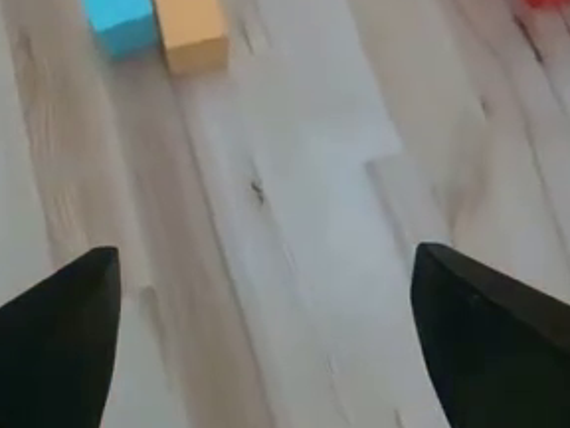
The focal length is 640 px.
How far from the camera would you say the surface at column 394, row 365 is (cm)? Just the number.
29.3
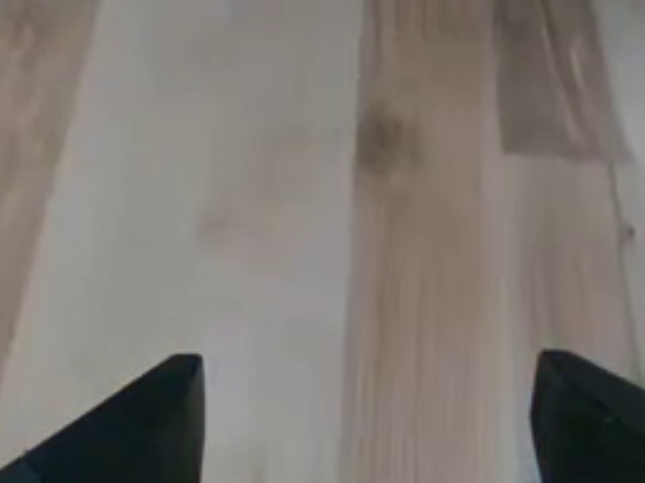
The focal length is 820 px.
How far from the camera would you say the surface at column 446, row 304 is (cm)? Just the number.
22.3
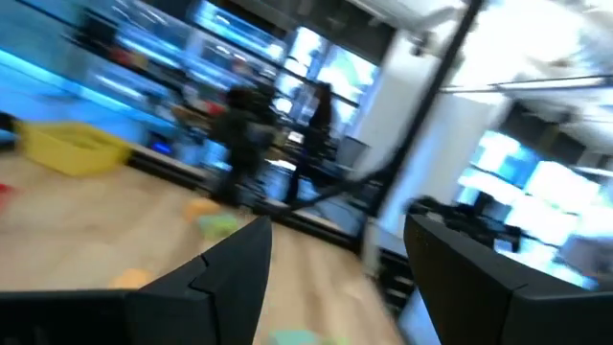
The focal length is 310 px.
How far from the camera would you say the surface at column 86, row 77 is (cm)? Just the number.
400.9
